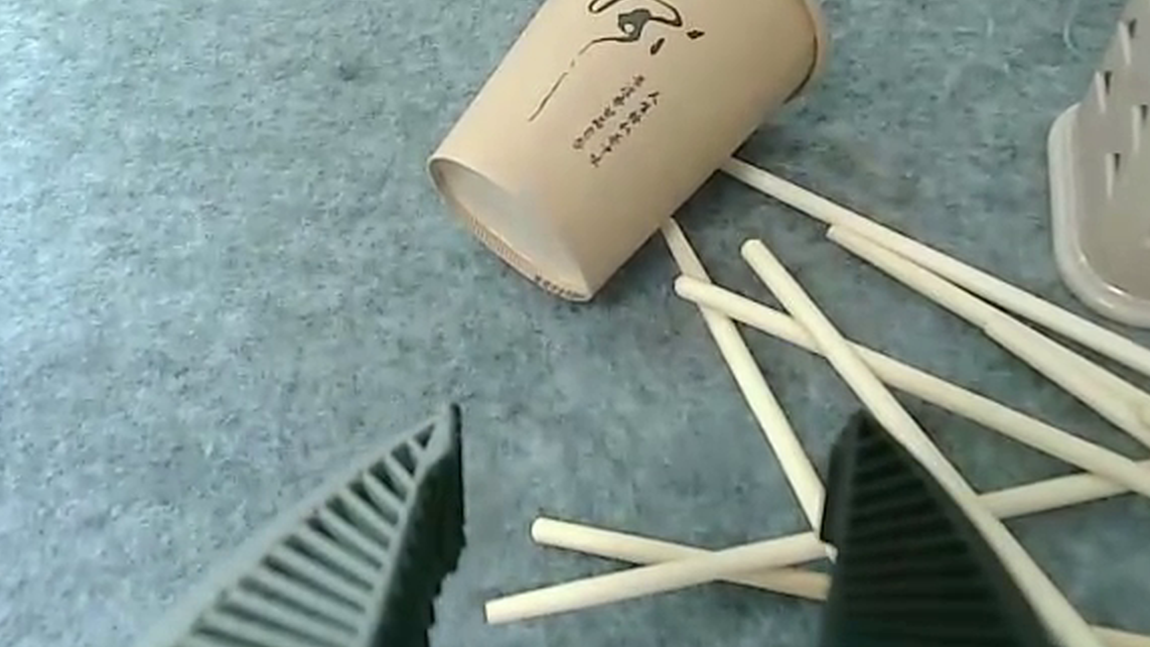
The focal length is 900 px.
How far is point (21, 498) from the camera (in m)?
0.225
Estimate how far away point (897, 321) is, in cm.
21.1
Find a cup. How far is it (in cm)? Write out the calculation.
Location: (633, 85)
Opposite edges: (533, 17), (719, 166)
Size in pixels = √((719 - 533)² + (166 - 17)²) = 238 px
True size ≈ 5.4 cm
Distance from the camera = focal length · true size / size in pixels = 900 · 5.4 / 238 = 20.4 cm
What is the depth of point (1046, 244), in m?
0.214
